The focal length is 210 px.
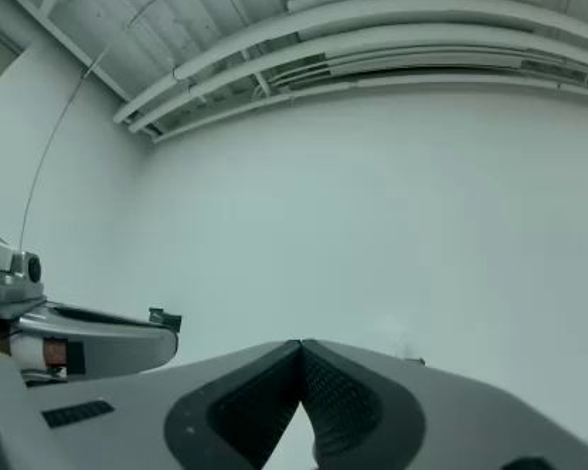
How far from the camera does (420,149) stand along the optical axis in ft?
2.954

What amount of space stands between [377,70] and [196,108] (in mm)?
1741

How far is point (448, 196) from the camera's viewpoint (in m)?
0.783

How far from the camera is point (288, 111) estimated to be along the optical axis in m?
1.333

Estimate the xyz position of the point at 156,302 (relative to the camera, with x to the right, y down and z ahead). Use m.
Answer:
(-0.874, 0.424, 1.194)

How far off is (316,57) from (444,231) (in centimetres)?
133.3

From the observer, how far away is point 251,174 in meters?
1.236

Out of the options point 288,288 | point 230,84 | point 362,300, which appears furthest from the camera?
point 230,84

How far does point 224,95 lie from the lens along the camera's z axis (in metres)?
1.742

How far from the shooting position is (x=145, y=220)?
1.545 m

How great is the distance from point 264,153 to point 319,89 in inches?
20.89

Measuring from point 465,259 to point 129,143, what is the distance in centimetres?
277.5

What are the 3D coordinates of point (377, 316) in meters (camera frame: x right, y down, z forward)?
(0.312, 0.305, 0.738)

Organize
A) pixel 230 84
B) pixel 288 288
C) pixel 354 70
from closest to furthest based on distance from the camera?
pixel 288 288 < pixel 354 70 < pixel 230 84

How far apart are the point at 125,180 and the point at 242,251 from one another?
1.724 m

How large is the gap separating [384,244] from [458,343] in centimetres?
46.9

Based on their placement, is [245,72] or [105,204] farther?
[105,204]

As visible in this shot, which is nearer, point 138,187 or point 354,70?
point 354,70

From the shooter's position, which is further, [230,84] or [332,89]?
[230,84]

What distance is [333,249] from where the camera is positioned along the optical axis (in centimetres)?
89.5

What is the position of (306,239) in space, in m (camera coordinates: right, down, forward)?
(0.057, 0.022, 0.957)

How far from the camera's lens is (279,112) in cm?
135.9

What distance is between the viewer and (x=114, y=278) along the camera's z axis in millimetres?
1489
